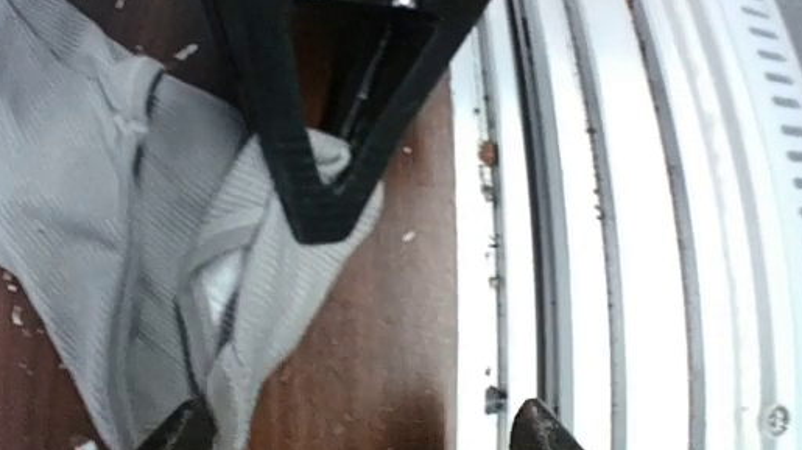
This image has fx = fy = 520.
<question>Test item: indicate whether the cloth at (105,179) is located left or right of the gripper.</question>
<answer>Left</answer>
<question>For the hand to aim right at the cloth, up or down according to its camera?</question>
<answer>Up</answer>
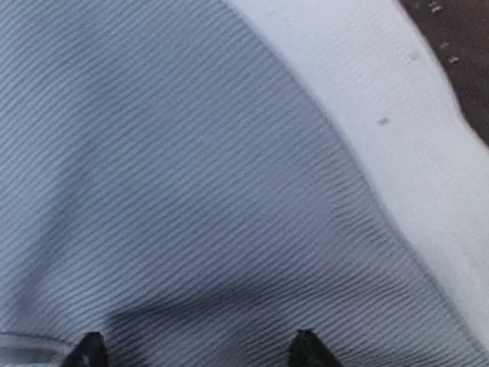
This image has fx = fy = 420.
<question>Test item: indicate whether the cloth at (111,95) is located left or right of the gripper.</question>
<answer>Left</answer>
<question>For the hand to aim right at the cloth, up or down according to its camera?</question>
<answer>Up</answer>
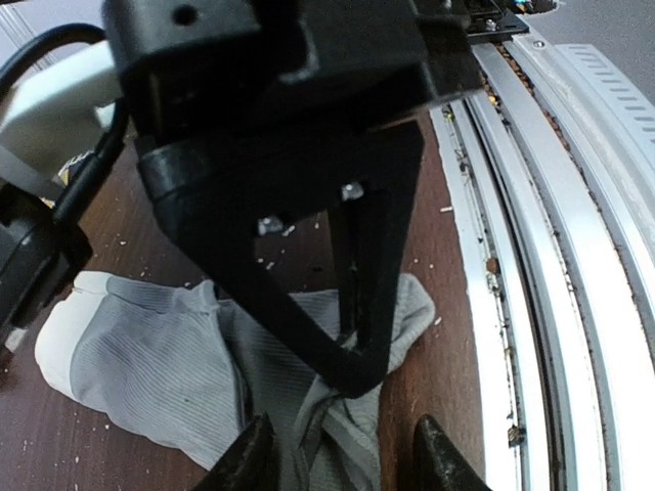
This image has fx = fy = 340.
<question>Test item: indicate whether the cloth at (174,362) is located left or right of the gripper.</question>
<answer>Left</answer>
